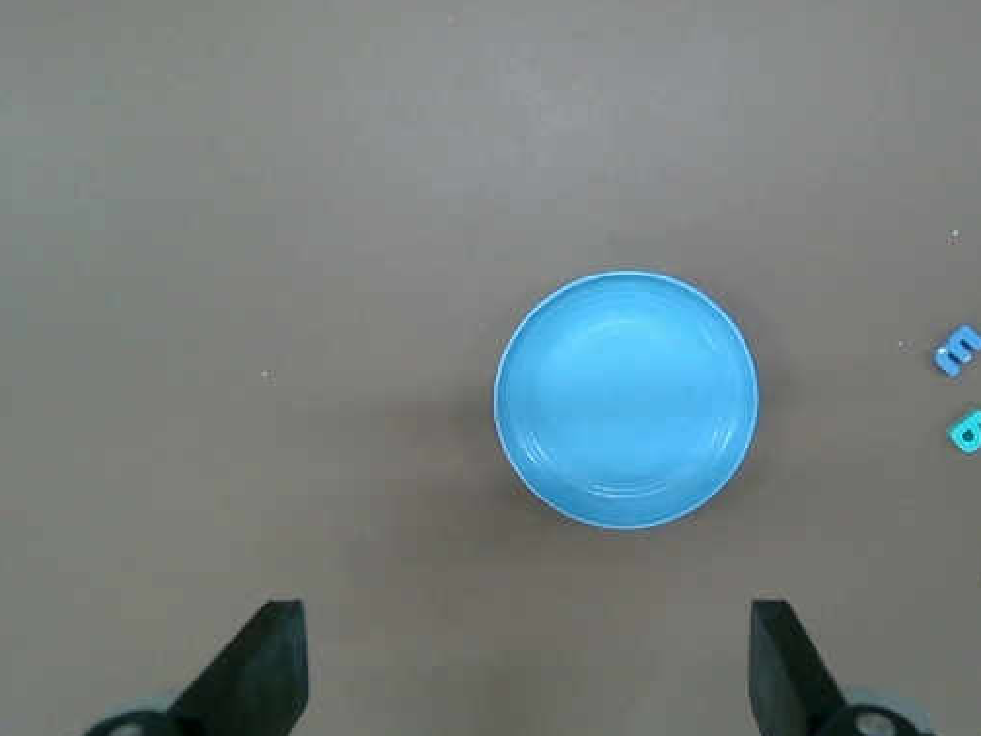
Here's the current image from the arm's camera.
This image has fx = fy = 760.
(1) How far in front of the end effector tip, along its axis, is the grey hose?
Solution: There isn't a grey hose in this view.
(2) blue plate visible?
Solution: Yes.
